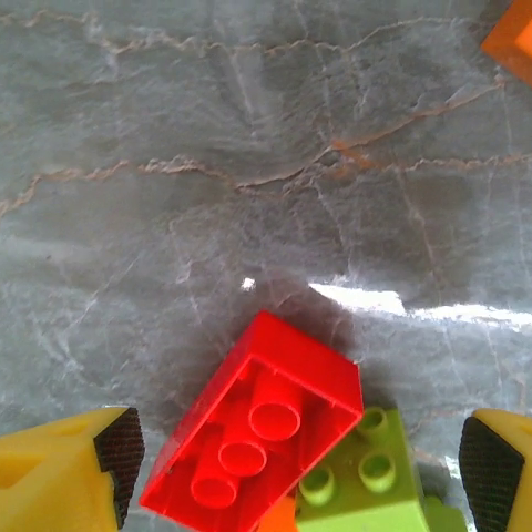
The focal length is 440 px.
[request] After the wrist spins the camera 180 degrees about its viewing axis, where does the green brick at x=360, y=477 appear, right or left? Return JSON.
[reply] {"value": "left"}
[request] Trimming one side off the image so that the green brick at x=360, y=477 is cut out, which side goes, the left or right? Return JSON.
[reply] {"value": "right"}
